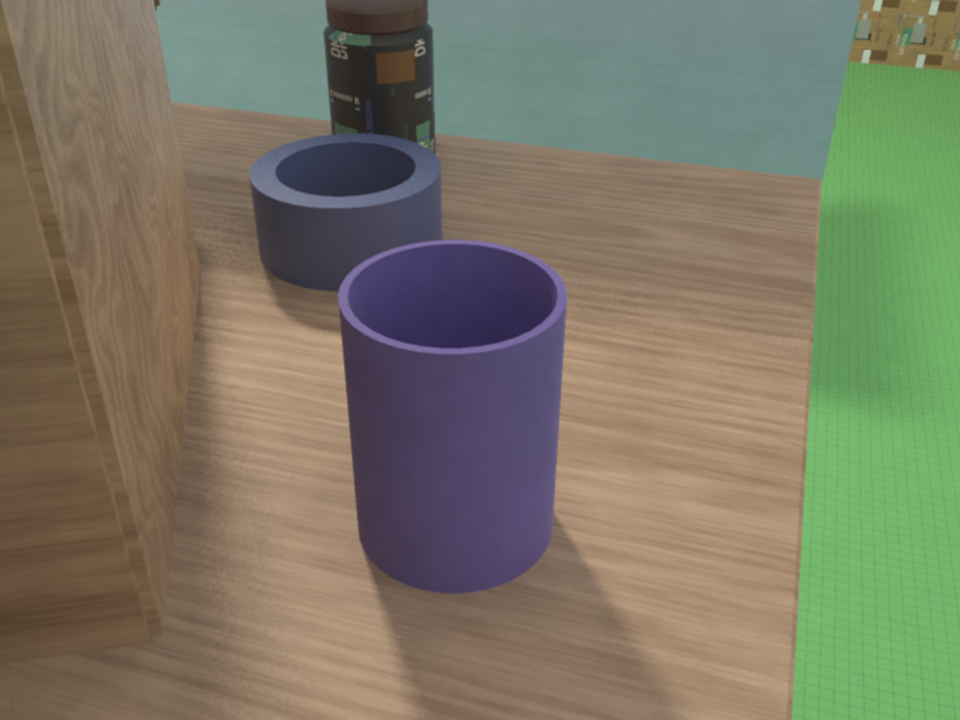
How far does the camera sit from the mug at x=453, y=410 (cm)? Depth: 29.9 cm.
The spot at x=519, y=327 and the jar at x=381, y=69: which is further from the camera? I think the jar at x=381, y=69.
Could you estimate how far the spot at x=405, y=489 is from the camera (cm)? It's 32.0 cm away.
